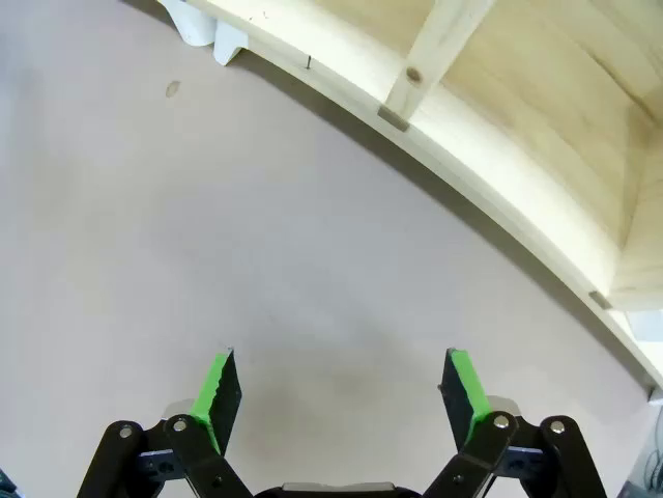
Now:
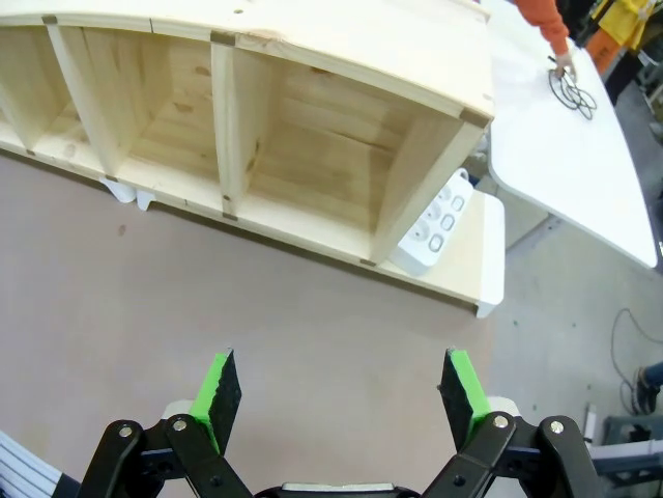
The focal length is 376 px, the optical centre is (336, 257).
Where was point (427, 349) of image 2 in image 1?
[590, 439]
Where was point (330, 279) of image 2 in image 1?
[516, 293]
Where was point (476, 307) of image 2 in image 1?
[653, 390]
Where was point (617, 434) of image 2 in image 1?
out of view
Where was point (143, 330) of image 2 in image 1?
[153, 286]
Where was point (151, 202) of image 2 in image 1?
[239, 51]
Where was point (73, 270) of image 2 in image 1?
[69, 139]
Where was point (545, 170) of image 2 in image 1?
out of view
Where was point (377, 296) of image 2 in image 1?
[567, 342]
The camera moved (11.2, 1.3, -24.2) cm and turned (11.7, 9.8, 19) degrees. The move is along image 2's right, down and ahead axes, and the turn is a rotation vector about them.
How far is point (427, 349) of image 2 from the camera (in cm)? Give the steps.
Match in image 1: (590, 439)
Lens distortion: too large to triangulate
Depth ≈ 51.3 cm
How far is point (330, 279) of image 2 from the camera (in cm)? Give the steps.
Match in image 1: (516, 293)
Lens distortion: too large to triangulate
Depth ≈ 52.5 cm
